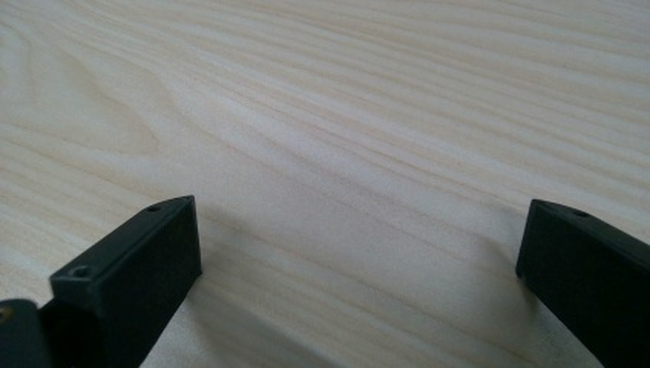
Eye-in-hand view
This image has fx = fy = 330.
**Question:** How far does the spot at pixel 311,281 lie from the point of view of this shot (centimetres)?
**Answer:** 10 centimetres

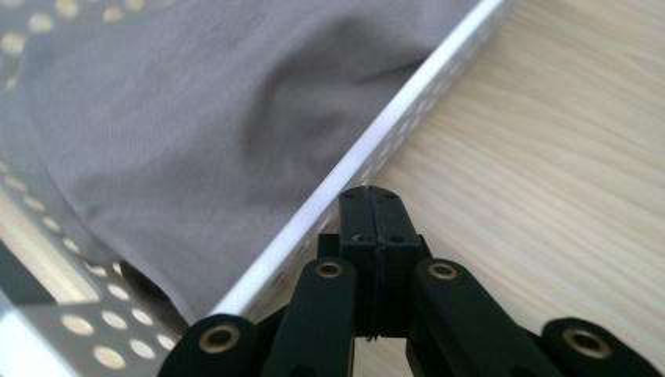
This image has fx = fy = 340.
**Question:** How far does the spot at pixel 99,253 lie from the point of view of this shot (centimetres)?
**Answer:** 16 centimetres

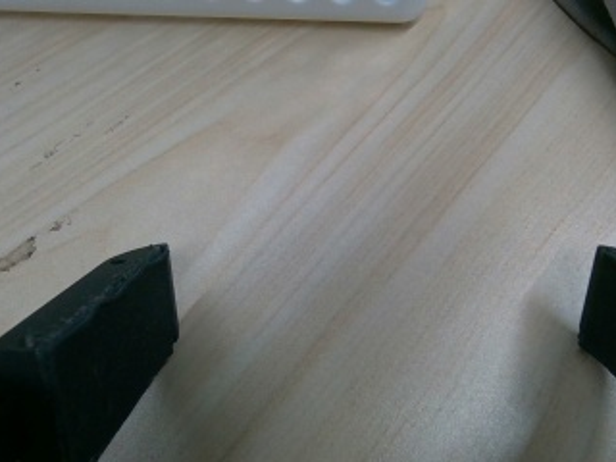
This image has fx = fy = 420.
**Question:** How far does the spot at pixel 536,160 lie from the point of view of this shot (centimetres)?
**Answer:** 12 centimetres

